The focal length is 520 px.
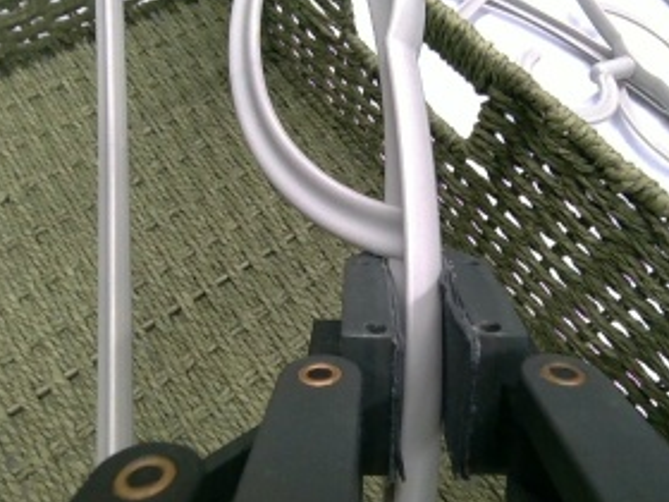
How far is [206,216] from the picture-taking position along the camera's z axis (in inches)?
10.29

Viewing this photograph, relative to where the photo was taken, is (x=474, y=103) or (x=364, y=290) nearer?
(x=364, y=290)

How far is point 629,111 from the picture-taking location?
0.308 metres

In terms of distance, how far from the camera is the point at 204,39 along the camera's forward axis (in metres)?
0.316

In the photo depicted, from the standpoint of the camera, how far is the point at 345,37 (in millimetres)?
236

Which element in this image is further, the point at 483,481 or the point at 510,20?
the point at 510,20

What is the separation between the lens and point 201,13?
0.327 meters

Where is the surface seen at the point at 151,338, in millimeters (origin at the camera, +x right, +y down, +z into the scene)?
(-81, 39, 233)

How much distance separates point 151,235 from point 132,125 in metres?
0.069

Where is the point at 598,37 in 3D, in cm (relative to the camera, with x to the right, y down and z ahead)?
(18.2, -14.8, 35.1)

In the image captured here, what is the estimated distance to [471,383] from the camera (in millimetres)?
76

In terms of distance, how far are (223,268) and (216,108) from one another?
0.098 m

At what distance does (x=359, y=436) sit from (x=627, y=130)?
32.2 cm

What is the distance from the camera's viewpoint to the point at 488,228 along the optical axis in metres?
0.220

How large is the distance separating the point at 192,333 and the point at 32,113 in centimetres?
15.5

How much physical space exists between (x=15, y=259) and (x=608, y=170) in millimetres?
249

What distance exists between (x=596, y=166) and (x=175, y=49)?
0.829ft

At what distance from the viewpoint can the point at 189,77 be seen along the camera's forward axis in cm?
30.2

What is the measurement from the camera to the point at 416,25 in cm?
14.7

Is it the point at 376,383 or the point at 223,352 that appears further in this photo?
the point at 223,352

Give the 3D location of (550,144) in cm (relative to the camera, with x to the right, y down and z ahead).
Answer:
(6.9, -3.4, 16.2)

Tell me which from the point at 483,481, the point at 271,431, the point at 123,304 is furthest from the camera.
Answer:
the point at 483,481

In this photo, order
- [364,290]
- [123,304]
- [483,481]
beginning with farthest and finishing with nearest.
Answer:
[483,481] → [123,304] → [364,290]
